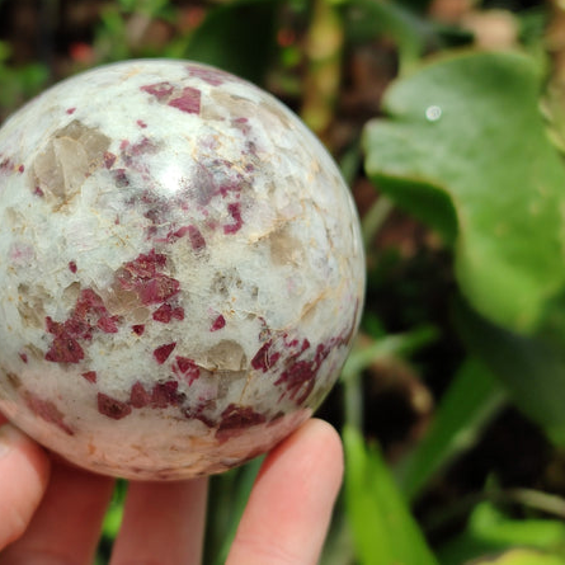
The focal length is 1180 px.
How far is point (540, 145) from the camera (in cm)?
27.4
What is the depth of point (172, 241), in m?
0.206
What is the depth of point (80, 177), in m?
0.211
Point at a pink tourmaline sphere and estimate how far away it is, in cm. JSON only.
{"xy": [155, 269], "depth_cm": 20.6}
